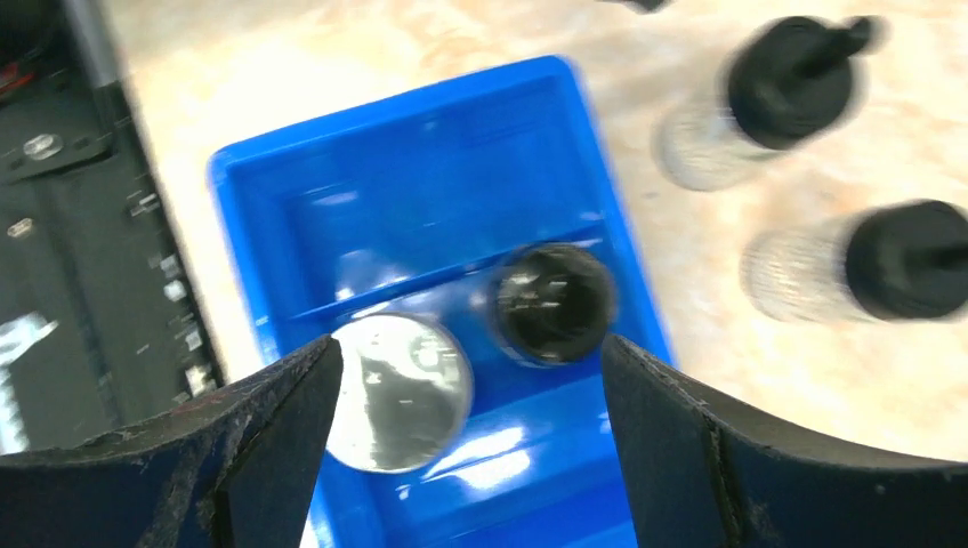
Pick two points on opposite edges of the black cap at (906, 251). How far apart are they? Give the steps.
Real span ≈ 5.7 cm
Endpoints: (906, 204), (906, 317)
Span in the image = 317 - 204 = 113 px
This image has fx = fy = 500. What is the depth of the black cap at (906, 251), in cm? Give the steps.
Distance = focal length * real span / span in the image = 500 * 5.7 / 113 = 25.2 cm
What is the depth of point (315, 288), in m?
0.33
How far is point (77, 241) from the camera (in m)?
0.32
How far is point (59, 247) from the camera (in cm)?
31.5
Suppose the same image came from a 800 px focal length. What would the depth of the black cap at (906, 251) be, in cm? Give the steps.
Distance = focal length * real span / span in the image = 800 * 5.7 / 113 = 40.4 cm
